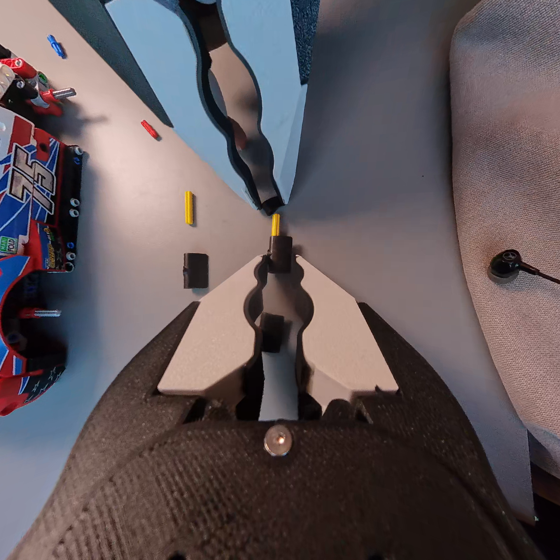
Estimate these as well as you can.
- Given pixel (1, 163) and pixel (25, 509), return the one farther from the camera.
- pixel (25, 509)
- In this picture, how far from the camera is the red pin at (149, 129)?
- roughly 17.1 centimeters
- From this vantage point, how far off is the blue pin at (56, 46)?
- roughly 18.5 centimeters
